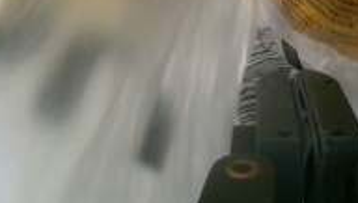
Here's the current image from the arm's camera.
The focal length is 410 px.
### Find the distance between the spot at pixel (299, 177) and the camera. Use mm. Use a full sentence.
The distance between the lens and the spot at pixel (299, 177) is 75 mm.

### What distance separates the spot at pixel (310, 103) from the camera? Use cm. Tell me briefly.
The depth of the spot at pixel (310, 103) is 8.6 cm.

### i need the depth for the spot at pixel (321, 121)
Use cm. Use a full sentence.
The z-distance from the camera to the spot at pixel (321, 121) is 7.8 cm.

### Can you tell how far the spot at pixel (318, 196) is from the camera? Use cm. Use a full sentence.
The distance from the camera to the spot at pixel (318, 196) is 7.4 cm.

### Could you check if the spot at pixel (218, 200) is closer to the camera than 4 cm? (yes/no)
No.

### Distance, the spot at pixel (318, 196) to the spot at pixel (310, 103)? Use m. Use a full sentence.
The vector from the spot at pixel (318, 196) to the spot at pixel (310, 103) has a length of 0.021 m.

